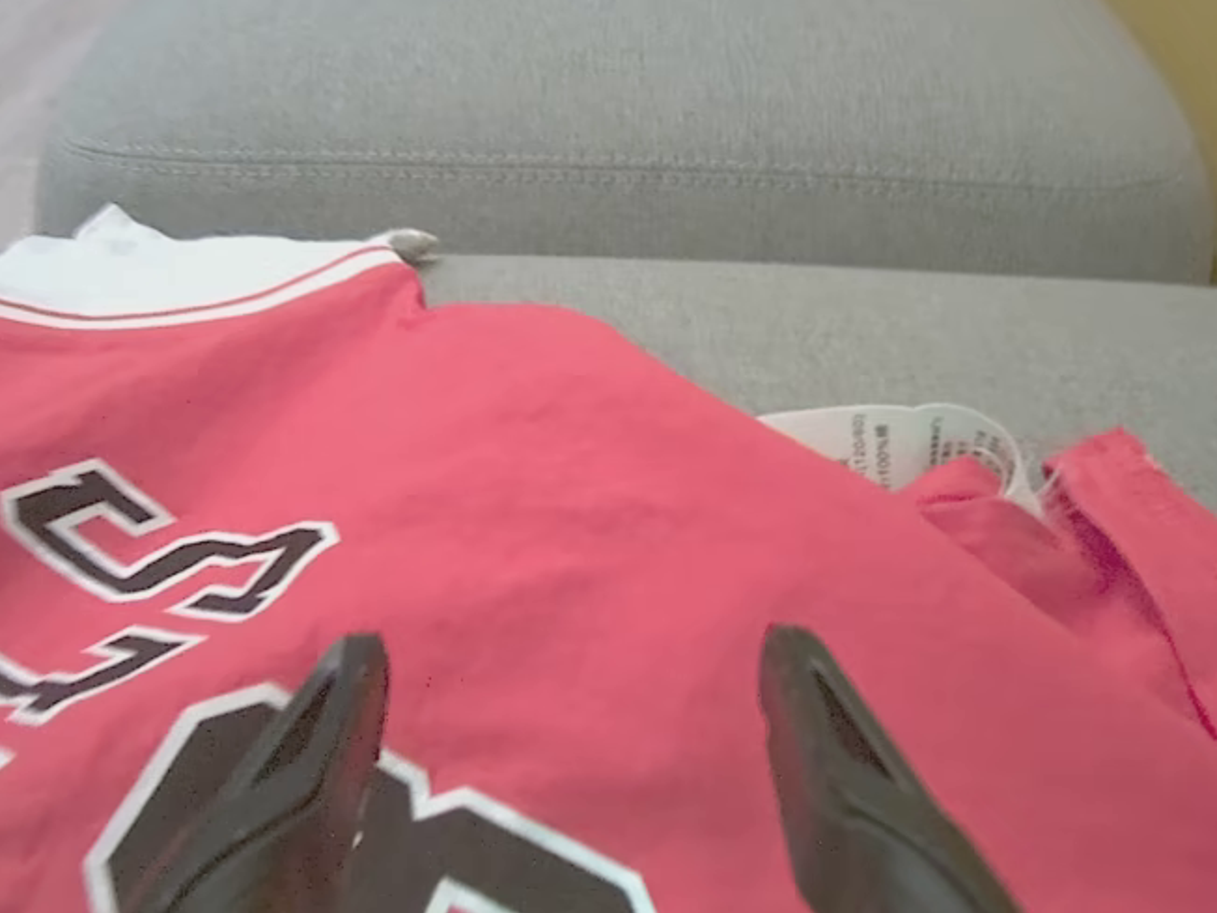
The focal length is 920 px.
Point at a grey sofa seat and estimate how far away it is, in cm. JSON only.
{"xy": [734, 49], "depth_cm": 40.1}
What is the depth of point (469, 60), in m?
0.400
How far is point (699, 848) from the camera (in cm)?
13.7
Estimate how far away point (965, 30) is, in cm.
42.0
